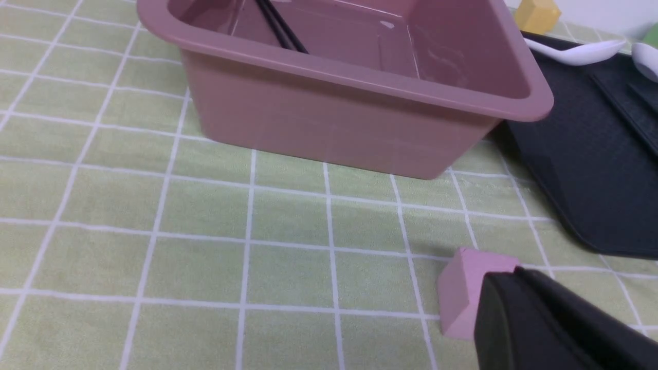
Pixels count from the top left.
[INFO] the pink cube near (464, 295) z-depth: 22.6 cm
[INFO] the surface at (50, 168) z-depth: 25.4 cm
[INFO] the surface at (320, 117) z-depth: 26.5 cm
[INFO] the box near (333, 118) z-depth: 26.5 cm
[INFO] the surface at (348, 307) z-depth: 24.0 cm
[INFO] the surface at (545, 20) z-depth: 53.3 cm
